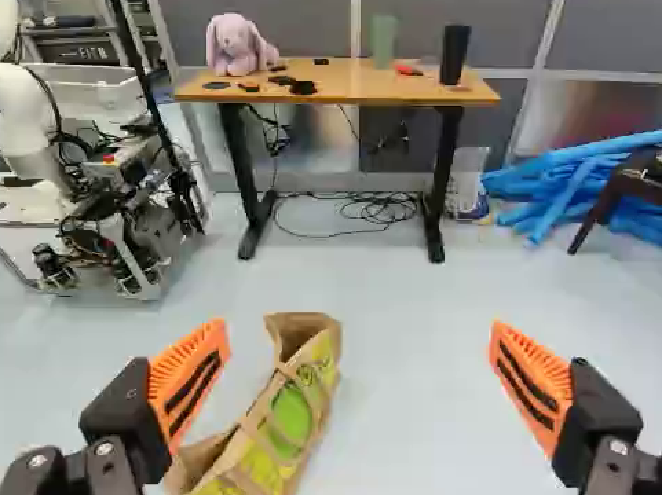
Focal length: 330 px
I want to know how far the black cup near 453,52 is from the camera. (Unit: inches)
The camera is 40.4 in from the black cup near 453,52.
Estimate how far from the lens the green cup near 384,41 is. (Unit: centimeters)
Maybe 121.5 cm.
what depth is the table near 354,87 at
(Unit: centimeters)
About 107.2 cm.
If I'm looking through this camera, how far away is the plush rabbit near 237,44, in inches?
It's roughly 42.7 in from the lens.
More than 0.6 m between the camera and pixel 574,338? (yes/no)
yes
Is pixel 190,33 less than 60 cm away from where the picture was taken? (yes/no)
no
